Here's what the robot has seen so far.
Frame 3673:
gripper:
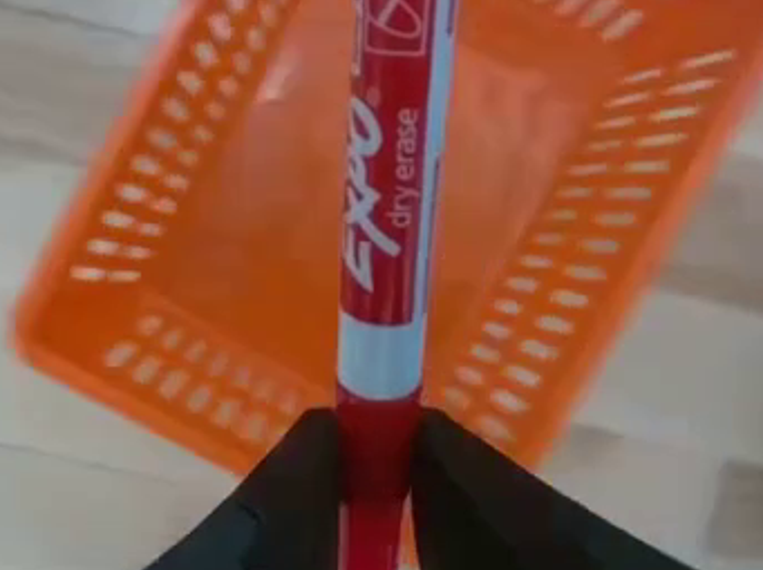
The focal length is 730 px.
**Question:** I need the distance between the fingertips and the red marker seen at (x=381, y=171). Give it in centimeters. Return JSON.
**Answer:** {"answer_cm": 4.4}

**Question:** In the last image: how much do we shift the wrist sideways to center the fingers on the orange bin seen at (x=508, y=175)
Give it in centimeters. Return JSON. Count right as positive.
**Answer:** {"right_cm": 4.8}

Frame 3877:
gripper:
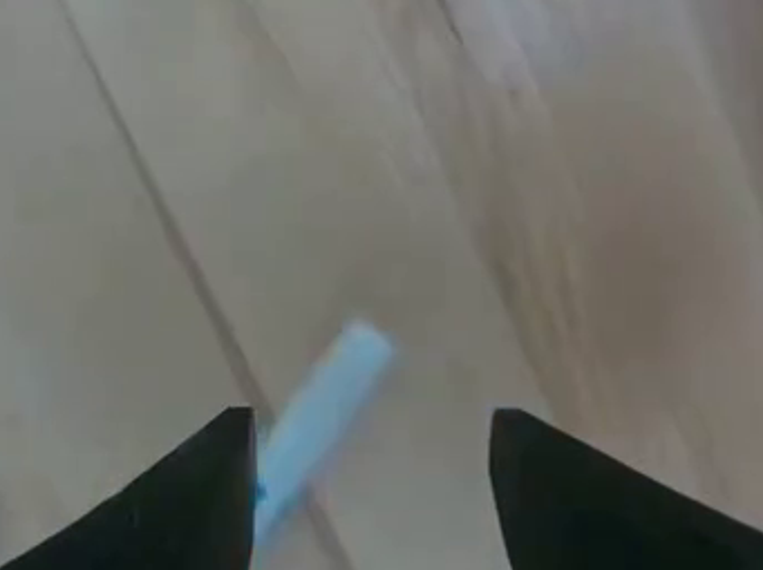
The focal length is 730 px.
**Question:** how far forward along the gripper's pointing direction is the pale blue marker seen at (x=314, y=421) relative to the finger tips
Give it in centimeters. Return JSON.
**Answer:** {"answer_cm": 1.8}

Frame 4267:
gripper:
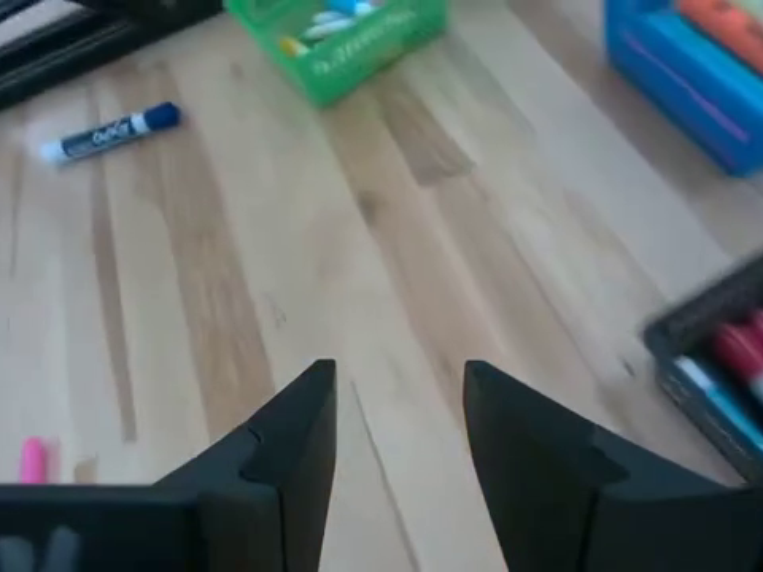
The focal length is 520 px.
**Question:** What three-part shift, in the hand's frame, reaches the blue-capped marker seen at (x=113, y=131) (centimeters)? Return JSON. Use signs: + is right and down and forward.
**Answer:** {"right_cm": -20.6, "down_cm": -2.8, "forward_cm": 34.2}

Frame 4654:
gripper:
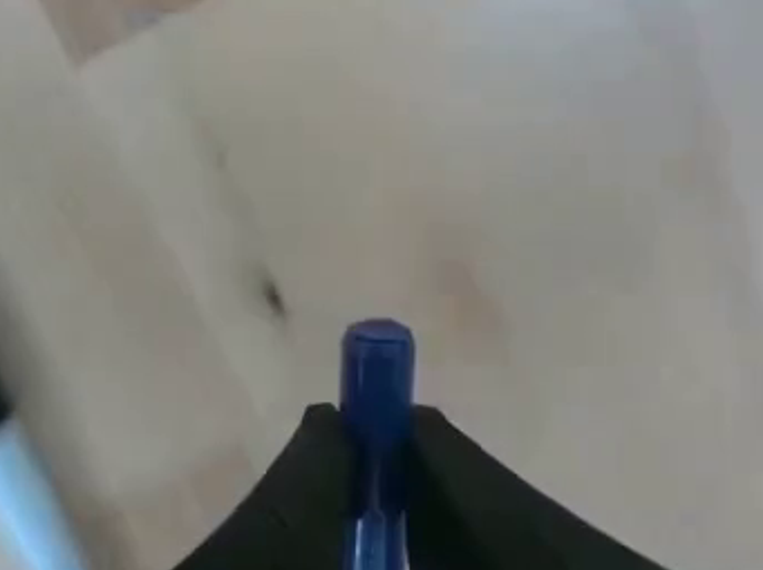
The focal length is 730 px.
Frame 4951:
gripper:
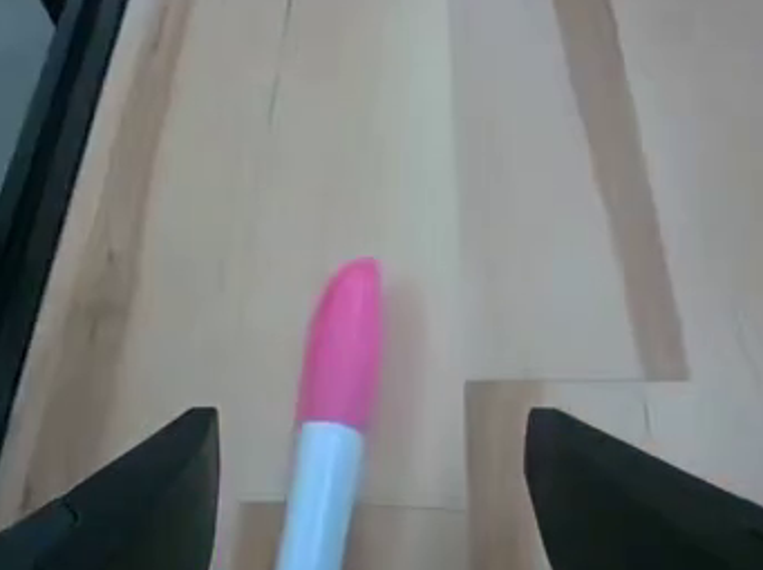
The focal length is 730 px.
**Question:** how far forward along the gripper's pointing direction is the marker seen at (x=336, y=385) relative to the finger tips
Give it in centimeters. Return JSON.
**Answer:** {"answer_cm": 2.6}

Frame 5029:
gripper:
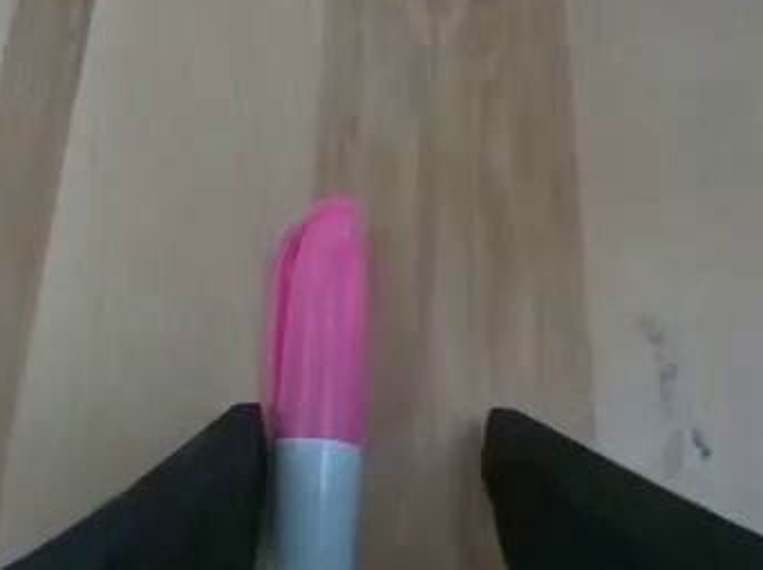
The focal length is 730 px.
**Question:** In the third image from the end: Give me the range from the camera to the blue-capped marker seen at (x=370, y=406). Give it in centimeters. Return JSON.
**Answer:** {"answer_cm": 10.1}

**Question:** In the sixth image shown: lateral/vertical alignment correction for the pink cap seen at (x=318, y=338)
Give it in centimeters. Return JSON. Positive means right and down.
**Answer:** {"right_cm": -0.8, "down_cm": -1.5}

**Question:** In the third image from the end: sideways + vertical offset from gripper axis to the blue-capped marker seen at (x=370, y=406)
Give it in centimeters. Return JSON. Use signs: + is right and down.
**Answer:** {"right_cm": -0.1, "down_cm": -0.7}

